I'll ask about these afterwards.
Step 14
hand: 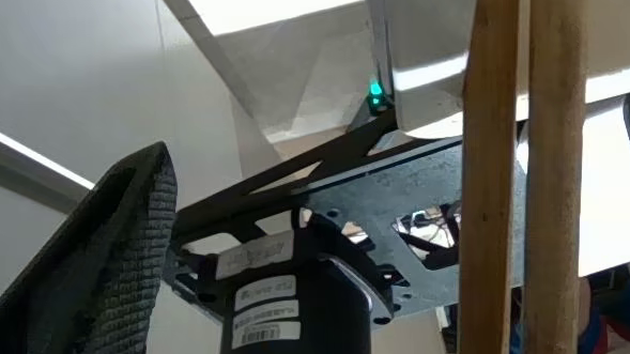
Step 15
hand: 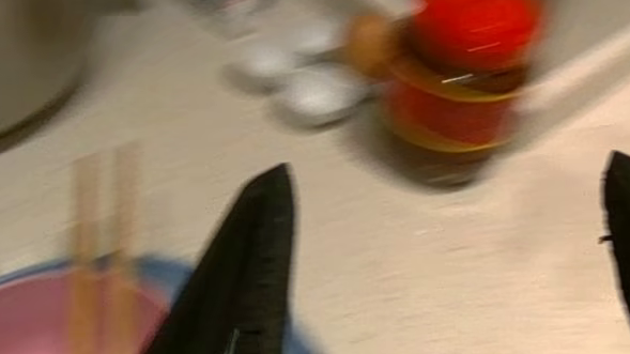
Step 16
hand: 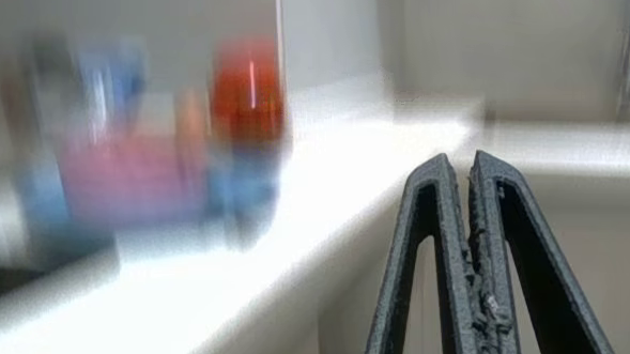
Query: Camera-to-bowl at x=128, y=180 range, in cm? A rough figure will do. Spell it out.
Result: Fifty-two centimetres.
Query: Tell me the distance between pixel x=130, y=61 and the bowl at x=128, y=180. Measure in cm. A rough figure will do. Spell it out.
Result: Forty-eight centimetres.
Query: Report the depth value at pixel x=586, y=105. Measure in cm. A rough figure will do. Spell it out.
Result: One hundred forty-three centimetres.
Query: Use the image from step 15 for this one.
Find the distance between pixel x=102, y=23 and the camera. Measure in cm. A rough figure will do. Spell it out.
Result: Fifty-three centimetres.
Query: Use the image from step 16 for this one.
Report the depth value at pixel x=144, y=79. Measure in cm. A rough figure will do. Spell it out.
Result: Ninety-seven centimetres.
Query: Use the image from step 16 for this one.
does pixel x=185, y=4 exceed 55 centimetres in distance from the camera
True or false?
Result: True.
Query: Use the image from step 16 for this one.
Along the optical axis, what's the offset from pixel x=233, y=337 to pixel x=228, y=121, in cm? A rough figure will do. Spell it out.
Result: Forty-five centimetres.
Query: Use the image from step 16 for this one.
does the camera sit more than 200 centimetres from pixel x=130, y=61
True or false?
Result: False.
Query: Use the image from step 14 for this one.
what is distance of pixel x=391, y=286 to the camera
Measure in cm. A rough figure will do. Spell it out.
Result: Forty centimetres.
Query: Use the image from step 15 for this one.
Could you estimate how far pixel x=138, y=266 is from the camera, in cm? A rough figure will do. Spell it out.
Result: Thirty-five centimetres.
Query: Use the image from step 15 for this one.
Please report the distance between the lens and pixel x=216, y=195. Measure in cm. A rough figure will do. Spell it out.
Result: Forty-two centimetres.
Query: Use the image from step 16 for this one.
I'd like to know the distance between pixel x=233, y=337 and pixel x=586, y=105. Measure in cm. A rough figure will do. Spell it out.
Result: One hundred twenty-five centimetres.
